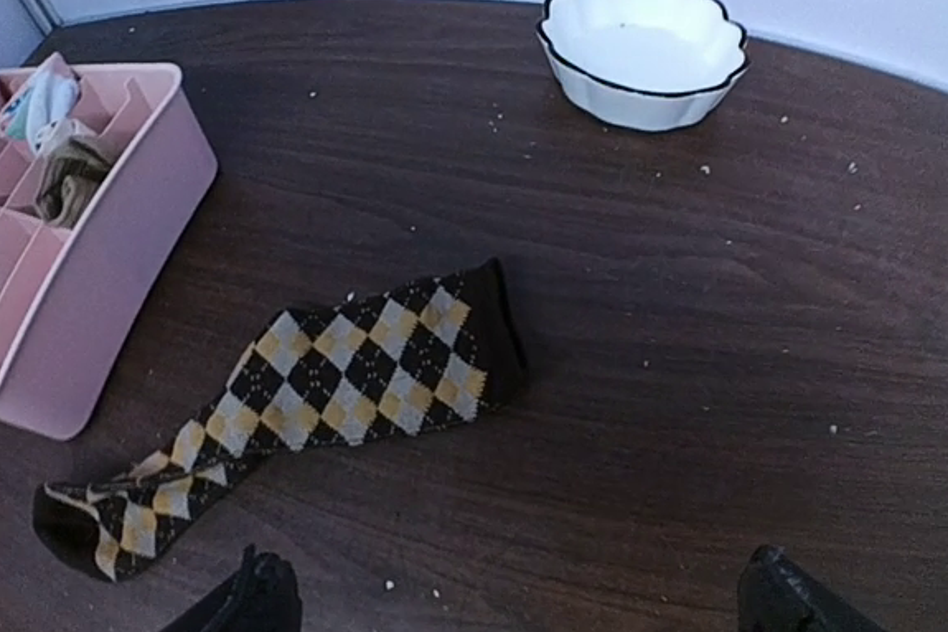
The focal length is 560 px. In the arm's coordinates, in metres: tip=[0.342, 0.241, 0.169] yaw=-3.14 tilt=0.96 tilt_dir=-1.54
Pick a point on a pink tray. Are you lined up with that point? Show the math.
Pink tray: pixel (58, 294)
Where the gripper would land, going straight down: (532, 593)
Offset right in the picture ≈ -0.239 m
Offset up in the picture ≈ 0.116 m
Picture right, in the arm's axes = (cos(yaw), sin(yaw)) = (cos(-3.14), sin(-3.14)) = (-1.000, -0.002)
Picture up, in the arm's axes = (-sin(yaw), cos(yaw)) = (0.002, -1.000)
Move = offset right * picture right + offset up * picture up = -0.239 * (-1.000, -0.002) + 0.116 * (0.002, -1.000) = (0.239, -0.116) m
Target = tip + move = (0.342, 0.241) + (0.239, -0.116) = (0.581, 0.125) m
Length of the move = sqrt(0.239^2 + (-0.116)^2) = 0.266 m
Lined up (within 0.02 m)? 0.266 >= 0.02, so no
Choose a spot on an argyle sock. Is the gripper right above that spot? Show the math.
Argyle sock: pixel (417, 358)
Where the gripper would land, going straight down: (532, 593)
Offset right in the picture ≈ -0.053 m
Offset up in the picture ≈ 0.111 m
Picture right, in the arm's axes = (cos(yaw), sin(yaw)) = (cos(-3.14), sin(-3.14)) = (-1.000, -0.002)
Picture up, in the arm's axes = (-sin(yaw), cos(yaw)) = (0.002, -1.000)
Move = offset right * picture right + offset up * picture up = -0.053 * (-1.000, -0.002) + 0.111 * (0.002, -1.000) = (0.053, -0.111) m
Target = tip + move = (0.342, 0.241) + (0.053, -0.111) = (0.395, 0.130) m
Length of the move = sqrt(0.053^2 + (-0.111)^2) = 0.123 m
Lined up (within 0.02 m)? 0.123 >= 0.02, so no
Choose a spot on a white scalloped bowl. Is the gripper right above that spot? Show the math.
White scalloped bowl: pixel (648, 55)
Where the gripper would land, going straight down: (532, 593)
Offset right in the picture ≈ 0.096 m
Offset up in the picture ≈ 0.335 m
Picture right, in the arm's axes = (cos(yaw), sin(yaw)) = (cos(-3.14), sin(-3.14)) = (-1.000, -0.002)
Picture up, in the arm's axes = (-sin(yaw), cos(yaw)) = (0.002, -1.000)
Move = offset right * picture right + offset up * picture up = 0.096 * (-1.000, -0.002) + 0.335 * (0.002, -1.000) = (-0.095, -0.335) m
Target = tip + move = (0.342, 0.241) + (-0.095, -0.335) = (0.247, -0.094) m
Length of the move = sqrt((-0.095)^2 + (-0.335)^2) = 0.348 m
Lined up (within 0.02 m)? 0.348 >= 0.02, so no
